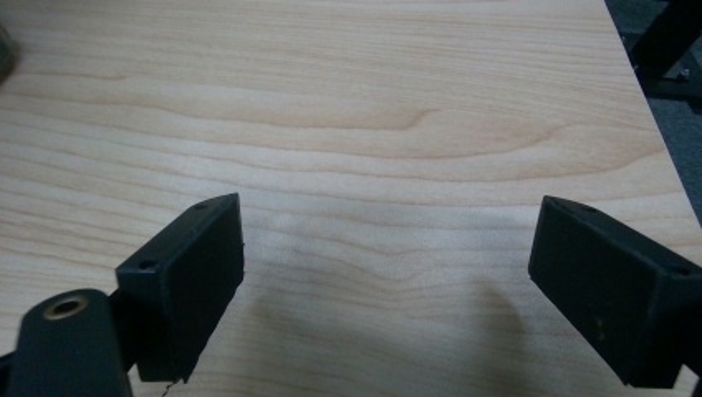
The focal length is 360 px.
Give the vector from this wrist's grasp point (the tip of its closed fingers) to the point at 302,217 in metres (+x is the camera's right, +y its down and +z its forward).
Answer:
(-0.025, 0.000, 0.009)

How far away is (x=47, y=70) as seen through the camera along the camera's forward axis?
0.161 m

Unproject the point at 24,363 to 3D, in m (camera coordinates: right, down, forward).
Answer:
(-0.044, 0.022, 0.048)

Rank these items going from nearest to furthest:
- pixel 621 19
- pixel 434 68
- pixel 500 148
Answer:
1. pixel 500 148
2. pixel 434 68
3. pixel 621 19

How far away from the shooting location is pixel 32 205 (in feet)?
0.404

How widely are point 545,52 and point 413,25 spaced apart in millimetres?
64

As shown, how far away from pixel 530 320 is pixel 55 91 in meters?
0.203

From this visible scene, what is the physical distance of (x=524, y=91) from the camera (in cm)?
15.4

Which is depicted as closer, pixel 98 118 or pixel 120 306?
pixel 120 306

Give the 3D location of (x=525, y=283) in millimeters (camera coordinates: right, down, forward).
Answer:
(54, 26, 110)

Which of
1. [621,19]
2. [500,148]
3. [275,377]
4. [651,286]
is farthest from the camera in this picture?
[621,19]

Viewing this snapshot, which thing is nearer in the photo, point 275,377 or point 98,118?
point 275,377

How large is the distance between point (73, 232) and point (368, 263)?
0.098 m

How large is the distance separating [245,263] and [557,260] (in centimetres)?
8.7

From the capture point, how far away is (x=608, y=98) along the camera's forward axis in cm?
15.2

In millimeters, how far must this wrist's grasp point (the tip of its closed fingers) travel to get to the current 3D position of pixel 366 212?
11

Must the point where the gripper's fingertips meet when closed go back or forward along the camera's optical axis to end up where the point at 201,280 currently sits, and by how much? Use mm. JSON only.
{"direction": "back", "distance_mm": 39}

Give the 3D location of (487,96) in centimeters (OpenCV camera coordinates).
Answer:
(5.8, -4.3, 15.2)

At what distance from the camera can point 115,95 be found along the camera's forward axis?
15.2cm

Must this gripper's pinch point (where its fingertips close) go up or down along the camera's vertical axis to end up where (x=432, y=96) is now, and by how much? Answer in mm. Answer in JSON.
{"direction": "up", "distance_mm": 49}

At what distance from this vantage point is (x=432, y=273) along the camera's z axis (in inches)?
4.37

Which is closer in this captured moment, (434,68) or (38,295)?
(38,295)

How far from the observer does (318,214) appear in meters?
0.122

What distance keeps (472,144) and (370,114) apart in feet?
0.138

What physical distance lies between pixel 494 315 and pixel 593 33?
0.157 m

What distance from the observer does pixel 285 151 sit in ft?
0.448

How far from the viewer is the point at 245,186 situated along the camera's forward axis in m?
0.128
